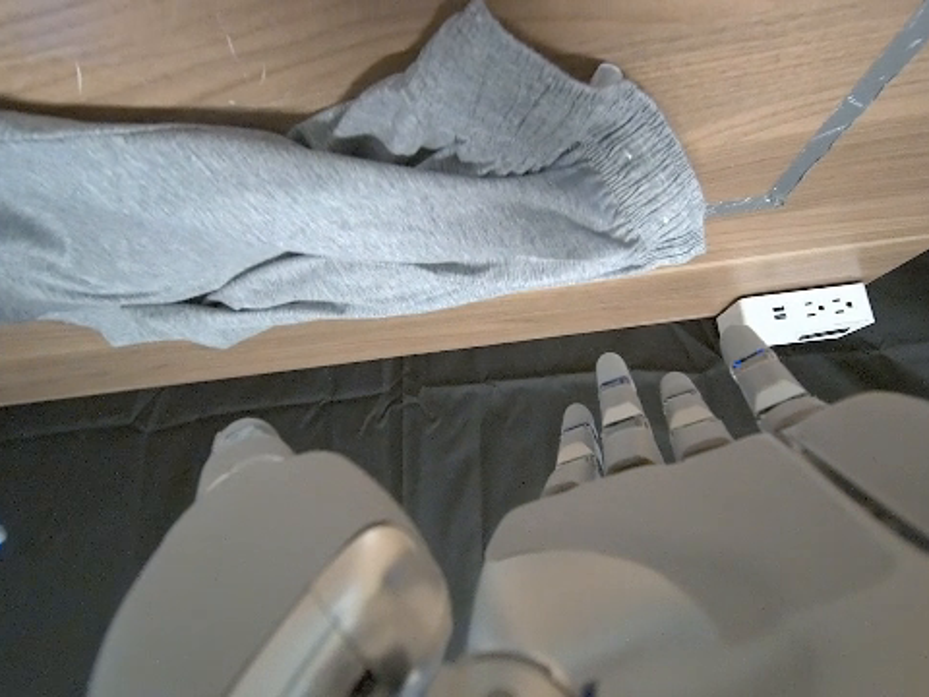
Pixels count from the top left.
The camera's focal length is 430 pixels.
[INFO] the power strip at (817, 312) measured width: 59 mm
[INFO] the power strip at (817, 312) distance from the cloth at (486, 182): 483 mm
